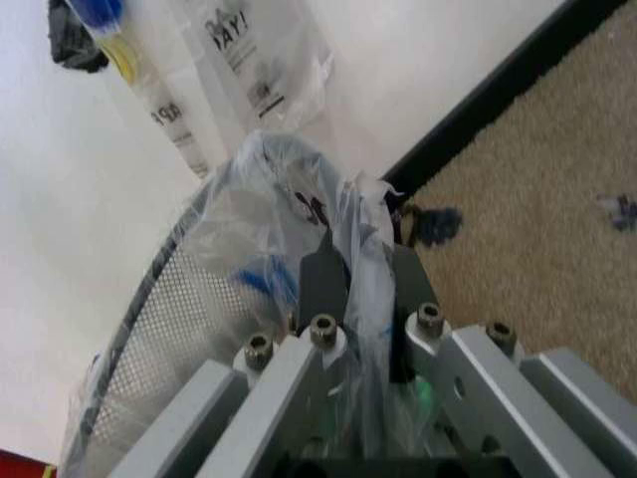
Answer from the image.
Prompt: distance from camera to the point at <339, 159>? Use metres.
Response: Maybe 0.45 metres.

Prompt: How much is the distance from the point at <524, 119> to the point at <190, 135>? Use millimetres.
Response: Roughly 416 millimetres in a straight line.

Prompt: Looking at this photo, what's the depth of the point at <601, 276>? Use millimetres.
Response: I'd estimate 291 millimetres.

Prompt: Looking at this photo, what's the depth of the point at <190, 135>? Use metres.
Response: It's roughly 0.37 metres from the lens.

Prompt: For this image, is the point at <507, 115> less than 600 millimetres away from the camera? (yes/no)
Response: yes

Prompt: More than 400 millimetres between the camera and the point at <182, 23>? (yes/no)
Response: no

